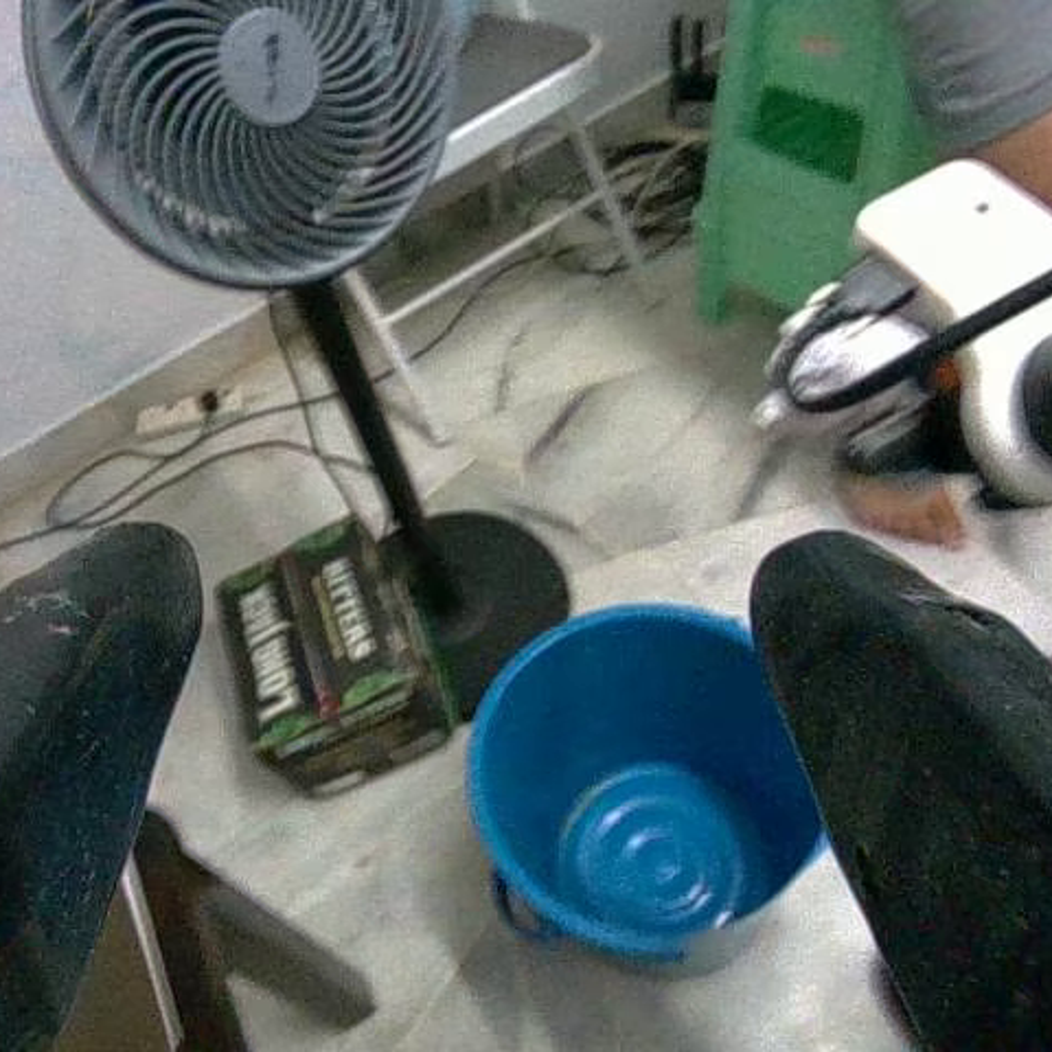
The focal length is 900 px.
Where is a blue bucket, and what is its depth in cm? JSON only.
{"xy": [647, 783], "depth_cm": 88.1}
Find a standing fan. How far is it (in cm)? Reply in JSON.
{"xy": [244, 121], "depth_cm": 52.8}
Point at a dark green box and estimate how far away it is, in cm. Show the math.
Location: (323, 652)
Endpoints: (277, 557), (377, 771)
Apparent span = sqrt((377 - 277)^2 + (771 - 557)^2) = 236 px
Real span: about 25.4 cm
Distance from the camera = focal length * real span / apparent span = 900 * 25.4 / 236 = 96.9 cm
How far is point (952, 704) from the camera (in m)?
0.07
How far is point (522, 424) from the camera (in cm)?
122.6
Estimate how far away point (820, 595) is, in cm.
8.7
